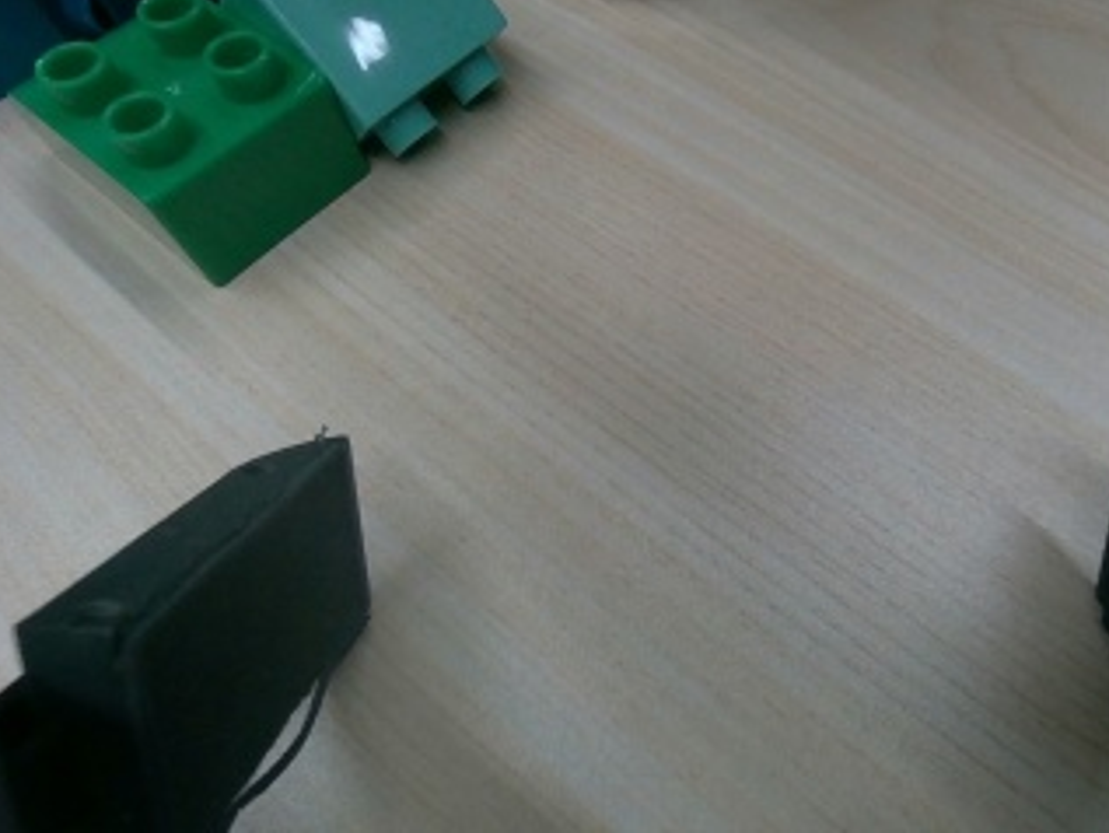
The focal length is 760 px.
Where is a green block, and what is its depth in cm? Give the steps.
Pixel: (187, 106)
Edge pixels: (129, 194), (271, 44)
Span in the image = √((271 - 129)² + (194 - 44)²) = 207 px
Actual span ≈ 2.9 cm
Distance = focal length × actual span / span in the image = 760 × 2.9 / 207 = 10.6 cm
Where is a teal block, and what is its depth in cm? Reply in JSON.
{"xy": [393, 43], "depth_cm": 11.7}
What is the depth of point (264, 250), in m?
0.121
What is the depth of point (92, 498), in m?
0.103
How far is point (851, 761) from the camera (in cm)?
8.8
